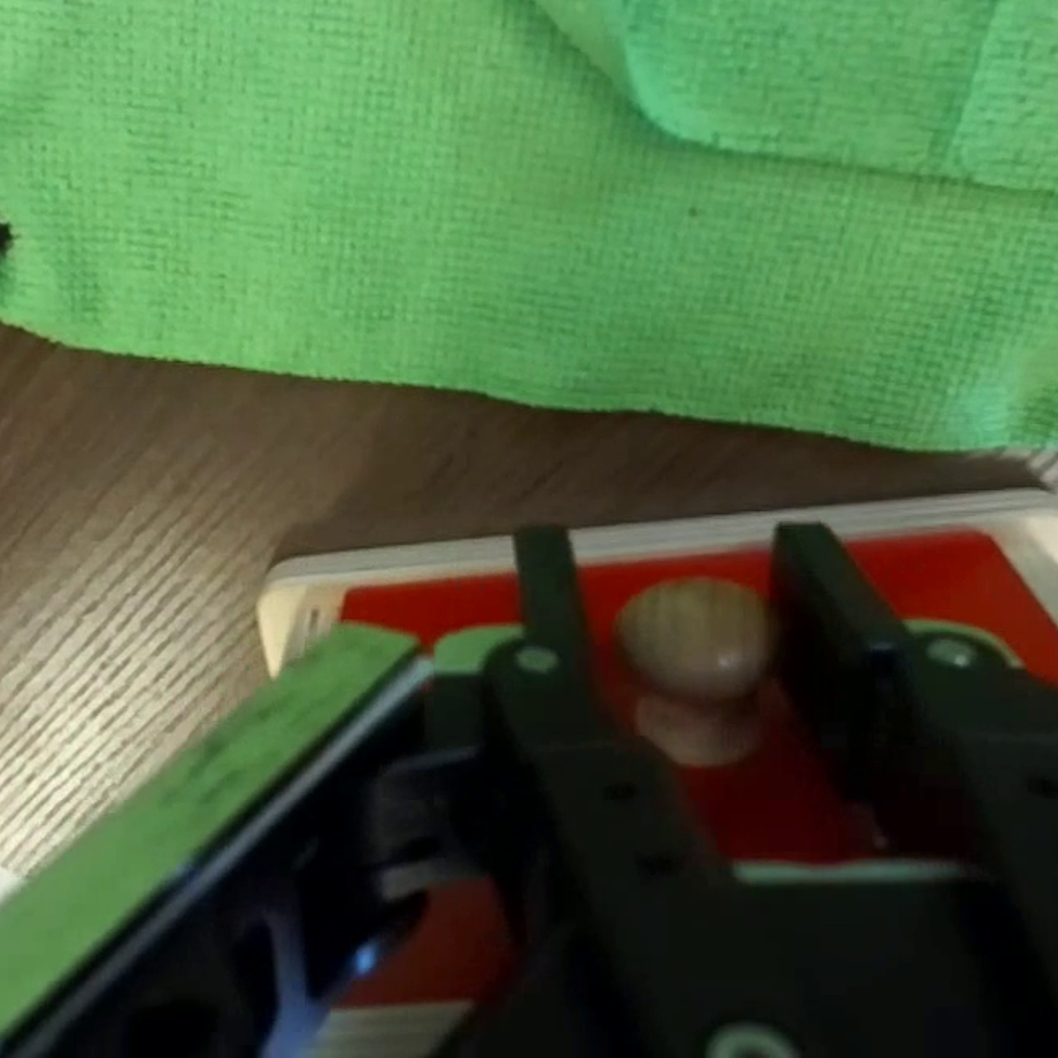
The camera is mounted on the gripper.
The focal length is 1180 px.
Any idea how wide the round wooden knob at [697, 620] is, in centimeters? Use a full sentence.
In reality, the round wooden knob at [697, 620] is 1.8 centimeters wide.
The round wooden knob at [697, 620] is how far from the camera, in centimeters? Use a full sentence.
From where the picture was taken, the round wooden knob at [697, 620] is about 16.0 centimeters away.
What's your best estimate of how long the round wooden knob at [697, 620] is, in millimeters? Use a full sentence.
The overall length of the round wooden knob at [697, 620] works out to 26 millimeters.
